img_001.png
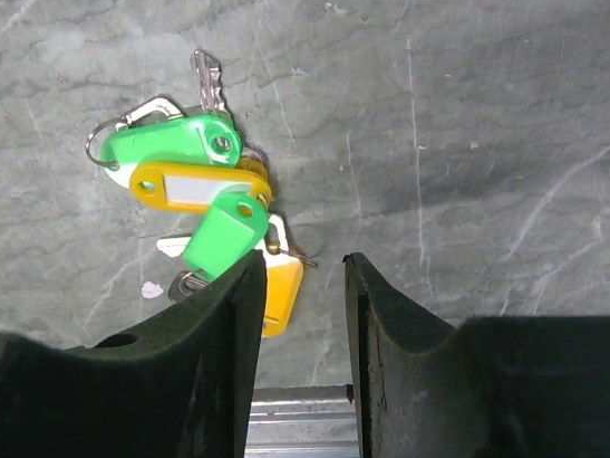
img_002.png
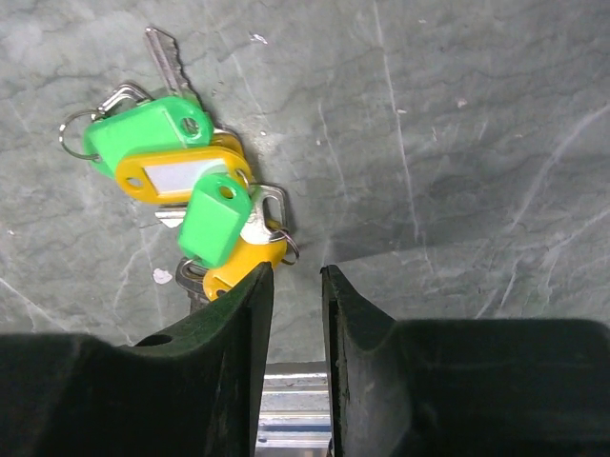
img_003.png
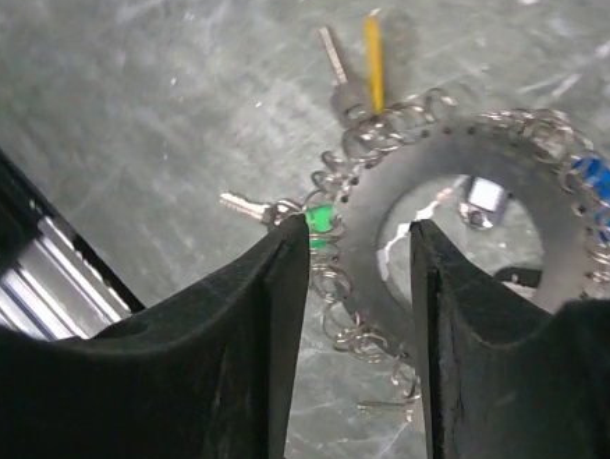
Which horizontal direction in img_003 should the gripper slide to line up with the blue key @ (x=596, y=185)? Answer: right
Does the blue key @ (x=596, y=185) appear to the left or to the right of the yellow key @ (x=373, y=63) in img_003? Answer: right
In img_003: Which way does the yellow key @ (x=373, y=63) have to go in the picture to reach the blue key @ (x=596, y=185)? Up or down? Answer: down
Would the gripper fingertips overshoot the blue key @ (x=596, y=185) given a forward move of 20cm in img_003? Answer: yes
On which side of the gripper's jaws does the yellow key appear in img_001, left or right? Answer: left
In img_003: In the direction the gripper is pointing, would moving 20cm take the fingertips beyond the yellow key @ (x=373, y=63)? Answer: yes
